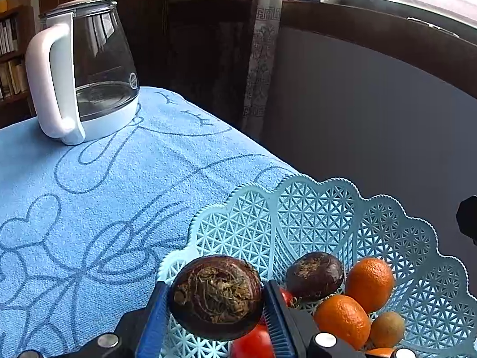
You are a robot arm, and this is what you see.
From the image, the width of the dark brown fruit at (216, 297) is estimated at 0.041 m.
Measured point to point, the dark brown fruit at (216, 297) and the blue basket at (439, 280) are 0.175 m apart.
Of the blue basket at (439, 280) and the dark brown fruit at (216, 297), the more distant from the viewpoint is the blue basket.
